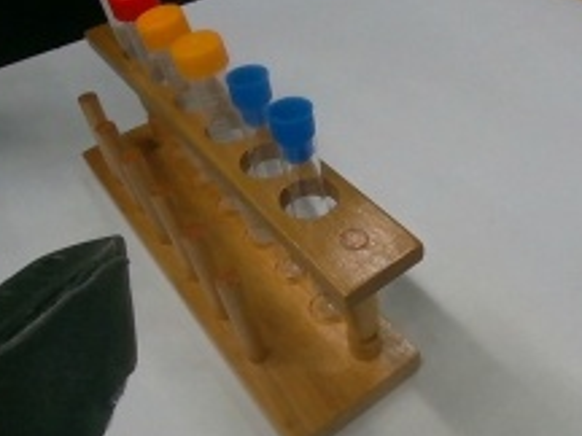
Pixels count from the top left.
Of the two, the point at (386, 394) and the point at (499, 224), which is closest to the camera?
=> The point at (386, 394)
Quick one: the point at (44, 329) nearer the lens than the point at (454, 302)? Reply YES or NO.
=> YES
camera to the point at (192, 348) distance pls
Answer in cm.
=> 28.7 centimeters
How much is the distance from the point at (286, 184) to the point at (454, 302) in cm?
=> 11.1 centimeters
